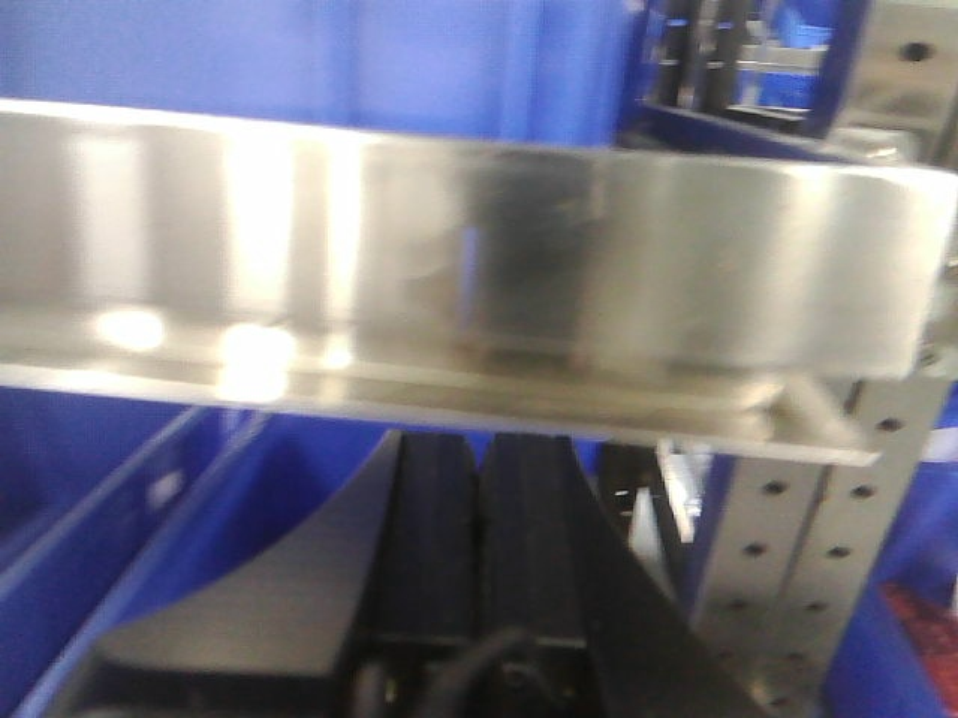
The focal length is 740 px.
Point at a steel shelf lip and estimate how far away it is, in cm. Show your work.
Position in the image: (451, 255)
Edges: (454, 416), (480, 141)
Apparent size = sqrt((480 - 454)**2 + (416 - 141)**2) = 276 px
Physical size ~ 9.6 cm
Distance = focal length * physical size / apparent size = 740 * 9.6 / 276 = 25.7 cm
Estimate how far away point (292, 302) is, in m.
0.243
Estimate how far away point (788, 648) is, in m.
0.497
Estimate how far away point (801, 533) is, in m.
0.451
